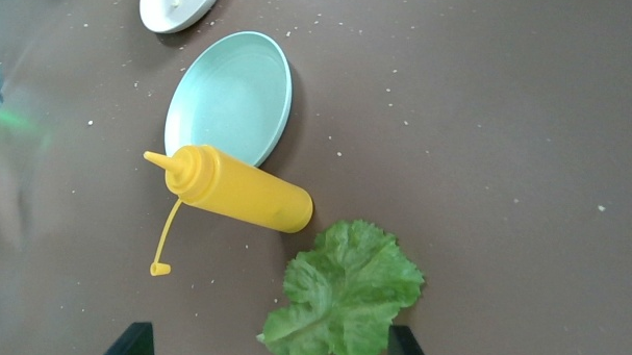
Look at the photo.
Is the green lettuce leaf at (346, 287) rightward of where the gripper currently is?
Yep.
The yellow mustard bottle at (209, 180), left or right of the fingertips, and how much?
5.4 cm left.
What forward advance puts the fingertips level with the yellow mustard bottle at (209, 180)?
13.5 cm.
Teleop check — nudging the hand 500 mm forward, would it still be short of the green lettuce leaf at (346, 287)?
Nope.
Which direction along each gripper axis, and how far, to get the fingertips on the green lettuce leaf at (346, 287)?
5.1 cm right, 4.8 cm down and 18.2 cm forward.
